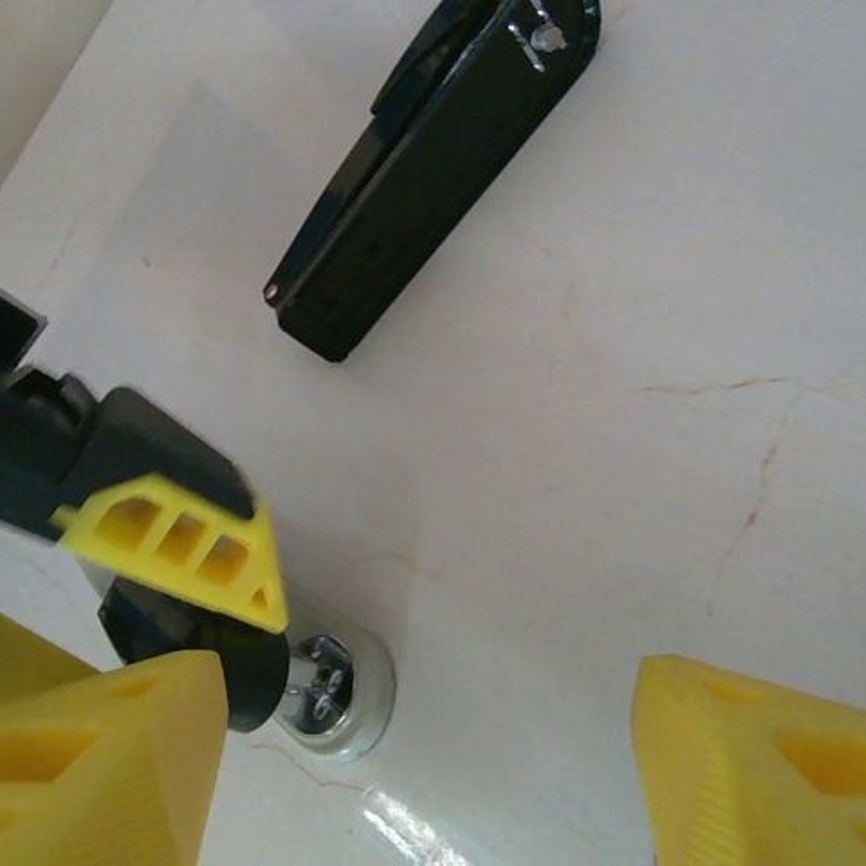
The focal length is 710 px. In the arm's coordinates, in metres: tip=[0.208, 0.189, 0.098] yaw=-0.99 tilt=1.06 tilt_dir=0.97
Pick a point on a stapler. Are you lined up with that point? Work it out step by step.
Stapler: pixel (441, 163)
Where the gripper would land if it went straight down: (642, 733)
Offset right in the image ≈ -0.038 m
Offset up in the image ≈ 0.181 m
Image right, in the arm's axes = (cos(yaw), sin(yaw)) = (cos(-0.99), sin(-0.99)) = (0.549, -0.836)
Image up, in the arm's axes = (-sin(yaw), cos(yaw)) = (0.836, 0.549)
Move = offset right × image right + offset up × image up = -0.038 × (0.549, -0.836) + 0.181 × (0.836, 0.549) = (0.130, 0.131) m
New position = tip + move = (0.208, 0.189) + (0.130, 0.131) = (0.338, 0.320) m
Distance to move = √(0.130² + 0.131²) = 0.185 m
Lined up (within 0.02 m)? 0.185 ≥ 0.02, so no
